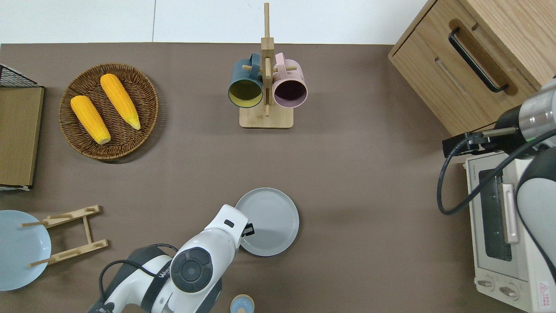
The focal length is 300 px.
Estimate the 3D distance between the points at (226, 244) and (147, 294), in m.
0.153
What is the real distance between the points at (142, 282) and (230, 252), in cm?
15.9
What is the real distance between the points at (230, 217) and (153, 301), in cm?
20.5
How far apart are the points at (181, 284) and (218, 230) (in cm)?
14.4
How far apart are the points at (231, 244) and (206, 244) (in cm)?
9.7
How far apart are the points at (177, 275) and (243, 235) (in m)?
0.259
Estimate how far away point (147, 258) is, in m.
0.545
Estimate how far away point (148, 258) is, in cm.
54.7
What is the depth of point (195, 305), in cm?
51.2
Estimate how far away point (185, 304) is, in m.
0.501
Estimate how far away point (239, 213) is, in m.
0.642
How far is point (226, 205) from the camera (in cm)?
64.6
